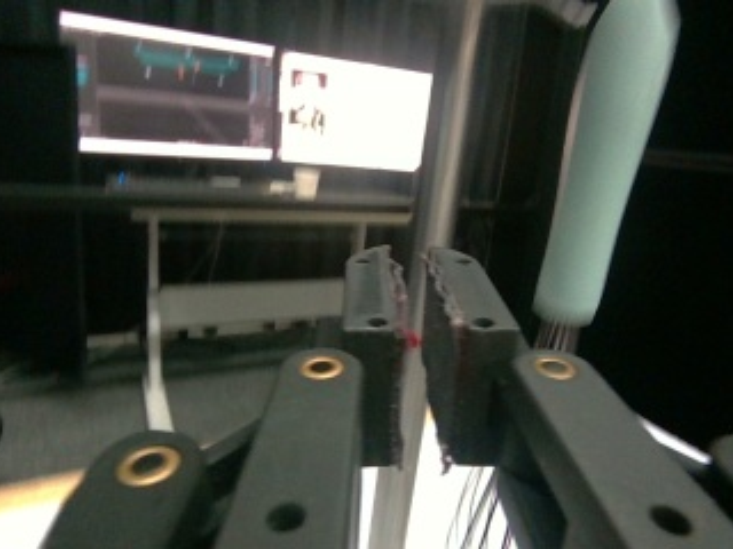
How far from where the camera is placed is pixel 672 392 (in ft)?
4.32

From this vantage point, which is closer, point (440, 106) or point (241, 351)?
point (440, 106)

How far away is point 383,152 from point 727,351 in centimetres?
122.4

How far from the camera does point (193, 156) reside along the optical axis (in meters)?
1.56

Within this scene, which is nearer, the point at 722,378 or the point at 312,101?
the point at 722,378

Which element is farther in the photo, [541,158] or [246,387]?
[246,387]

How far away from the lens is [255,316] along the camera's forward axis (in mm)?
1823

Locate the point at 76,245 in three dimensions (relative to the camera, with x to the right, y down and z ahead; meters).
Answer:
(-0.888, -0.087, 1.508)

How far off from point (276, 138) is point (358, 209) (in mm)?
571

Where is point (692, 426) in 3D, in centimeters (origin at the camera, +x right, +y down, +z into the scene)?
(84.0, 39.3, 127.8)

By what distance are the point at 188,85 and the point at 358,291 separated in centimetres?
161.0

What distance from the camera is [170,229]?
188.0cm

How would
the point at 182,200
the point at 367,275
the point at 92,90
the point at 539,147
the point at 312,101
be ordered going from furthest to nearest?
1. the point at 312,101
2. the point at 539,147
3. the point at 92,90
4. the point at 182,200
5. the point at 367,275

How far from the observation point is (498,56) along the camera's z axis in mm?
2413

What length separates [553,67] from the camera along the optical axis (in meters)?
1.47

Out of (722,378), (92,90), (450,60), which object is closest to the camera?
(450,60)

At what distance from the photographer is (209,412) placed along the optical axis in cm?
170.9

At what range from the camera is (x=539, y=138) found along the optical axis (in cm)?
152.2

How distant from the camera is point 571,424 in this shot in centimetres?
6.1

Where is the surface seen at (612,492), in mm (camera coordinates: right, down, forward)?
(25, 23, 51)

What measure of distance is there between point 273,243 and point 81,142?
0.85 metres

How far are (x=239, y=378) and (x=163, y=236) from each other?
0.62 metres

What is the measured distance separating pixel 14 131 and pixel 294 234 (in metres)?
1.04
